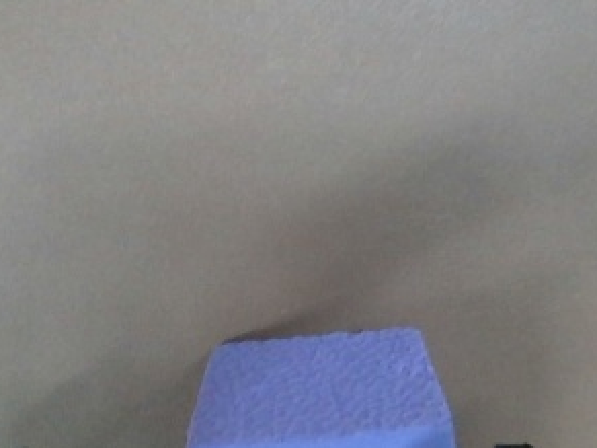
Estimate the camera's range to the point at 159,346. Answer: 23.3 cm
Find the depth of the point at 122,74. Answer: 21.6 cm
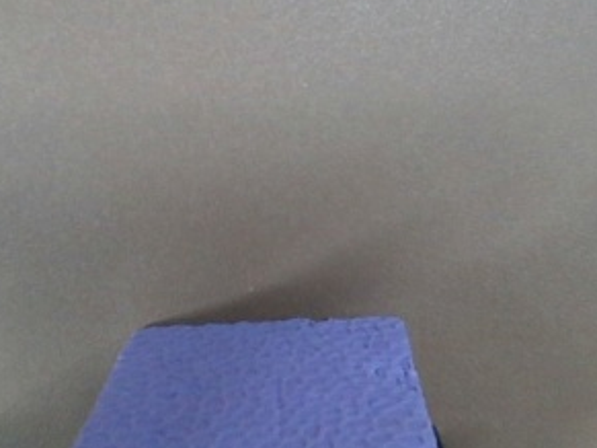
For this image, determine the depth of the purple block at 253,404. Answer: 13.6 cm
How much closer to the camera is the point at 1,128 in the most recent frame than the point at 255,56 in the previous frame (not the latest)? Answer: 4.7 cm
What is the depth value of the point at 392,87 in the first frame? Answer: 21.5 cm
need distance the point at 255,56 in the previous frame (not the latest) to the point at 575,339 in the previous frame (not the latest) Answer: 12.2 cm
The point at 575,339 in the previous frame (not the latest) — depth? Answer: 23.0 cm
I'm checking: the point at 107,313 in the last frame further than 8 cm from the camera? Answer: yes
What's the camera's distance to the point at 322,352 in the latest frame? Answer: 15.3 cm
